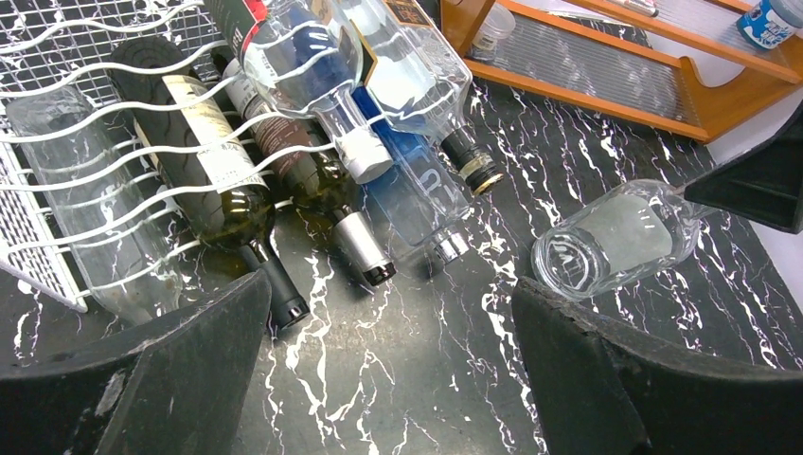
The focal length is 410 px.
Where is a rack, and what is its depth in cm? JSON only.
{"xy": [43, 56], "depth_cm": 40.4}
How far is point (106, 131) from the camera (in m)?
0.37
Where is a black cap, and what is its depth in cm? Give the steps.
Location: (475, 165)
Edge pixels: (452, 133), (490, 187)
Span in pixels = √((490 - 452)² + (187 - 133)²) = 66 px
Physical span ≈ 5.5 cm
Distance = focal length · physical span / span in pixels = 410 · 5.5 / 66 = 34.2 cm
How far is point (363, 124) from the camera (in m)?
0.31
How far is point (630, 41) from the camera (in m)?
0.78
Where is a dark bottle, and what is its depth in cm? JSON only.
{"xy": [313, 175], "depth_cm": 38.1}
